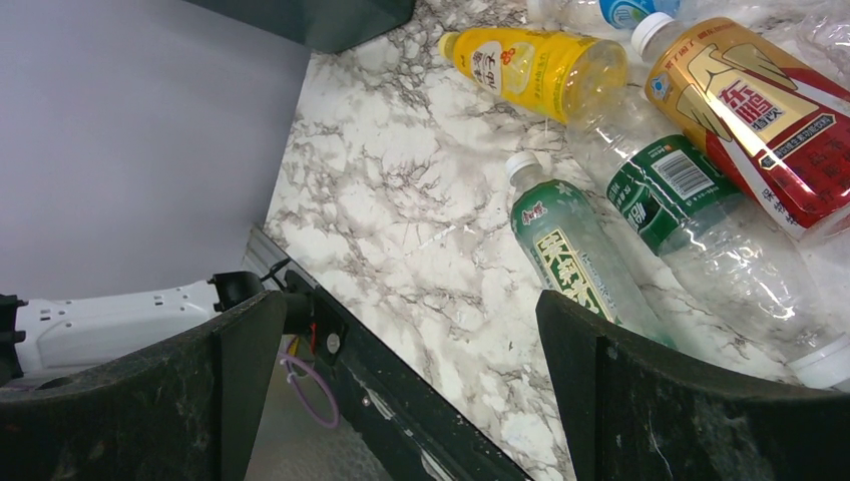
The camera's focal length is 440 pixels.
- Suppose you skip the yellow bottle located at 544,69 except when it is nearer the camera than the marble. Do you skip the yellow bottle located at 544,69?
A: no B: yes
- A: no
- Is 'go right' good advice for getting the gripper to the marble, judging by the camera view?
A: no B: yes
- A: no
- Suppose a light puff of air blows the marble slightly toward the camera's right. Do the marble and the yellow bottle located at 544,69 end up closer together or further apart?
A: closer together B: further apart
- A: closer together
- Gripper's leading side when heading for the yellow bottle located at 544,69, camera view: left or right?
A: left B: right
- B: right
